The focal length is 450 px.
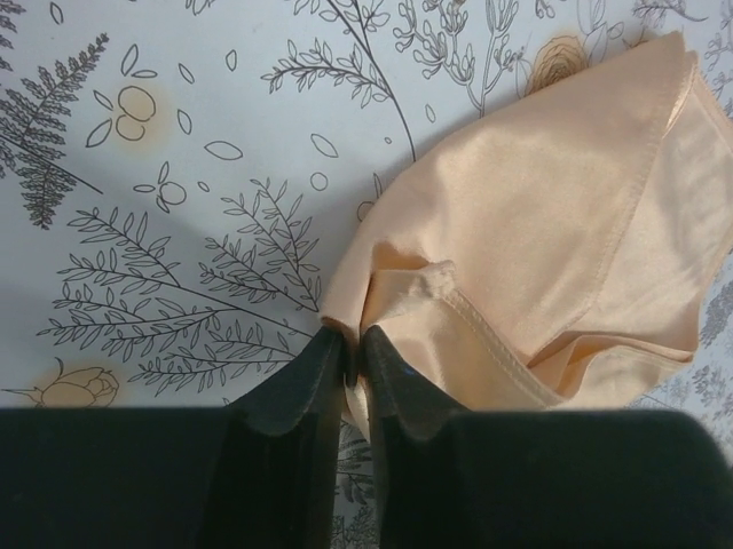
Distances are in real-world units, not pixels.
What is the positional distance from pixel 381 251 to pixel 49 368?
0.351 ft

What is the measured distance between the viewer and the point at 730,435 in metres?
0.510

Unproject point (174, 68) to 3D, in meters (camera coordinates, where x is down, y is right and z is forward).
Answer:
(-0.055, -0.047, 0.115)

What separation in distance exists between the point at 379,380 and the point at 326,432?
0.016 metres

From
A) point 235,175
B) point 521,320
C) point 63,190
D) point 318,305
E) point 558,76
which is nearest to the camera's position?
point 63,190

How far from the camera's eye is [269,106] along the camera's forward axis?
0.429 feet

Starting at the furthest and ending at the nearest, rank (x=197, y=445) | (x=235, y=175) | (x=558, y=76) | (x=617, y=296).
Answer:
(x=617, y=296) > (x=558, y=76) > (x=235, y=175) > (x=197, y=445)

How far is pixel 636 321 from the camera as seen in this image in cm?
29.5

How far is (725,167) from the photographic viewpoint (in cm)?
28.9

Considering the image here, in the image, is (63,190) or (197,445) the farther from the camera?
(63,190)

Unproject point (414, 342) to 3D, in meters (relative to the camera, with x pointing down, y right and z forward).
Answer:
(0.026, 0.023, 0.183)

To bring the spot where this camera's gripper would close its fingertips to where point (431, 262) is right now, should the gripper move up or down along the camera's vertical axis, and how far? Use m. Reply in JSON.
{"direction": "up", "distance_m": 0.024}

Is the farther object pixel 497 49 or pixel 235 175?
pixel 497 49

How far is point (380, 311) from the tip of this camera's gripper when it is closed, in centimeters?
1.2

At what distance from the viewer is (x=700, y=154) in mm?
268

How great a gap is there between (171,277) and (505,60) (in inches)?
5.62

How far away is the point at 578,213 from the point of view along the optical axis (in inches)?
7.85

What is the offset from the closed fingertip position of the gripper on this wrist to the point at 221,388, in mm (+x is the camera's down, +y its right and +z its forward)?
(20, -45, 5)

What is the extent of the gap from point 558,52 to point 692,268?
0.709ft

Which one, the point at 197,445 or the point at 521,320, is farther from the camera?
the point at 521,320

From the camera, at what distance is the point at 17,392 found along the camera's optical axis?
0.122m

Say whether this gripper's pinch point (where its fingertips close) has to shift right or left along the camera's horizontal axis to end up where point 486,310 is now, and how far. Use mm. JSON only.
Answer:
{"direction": "right", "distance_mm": 59}

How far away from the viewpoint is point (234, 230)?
0.138 metres

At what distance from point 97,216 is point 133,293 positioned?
0.078 ft

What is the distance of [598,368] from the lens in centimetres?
28.1

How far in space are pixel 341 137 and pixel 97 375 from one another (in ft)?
0.342

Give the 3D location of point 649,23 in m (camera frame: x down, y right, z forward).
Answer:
(-0.117, 0.134, 0.203)
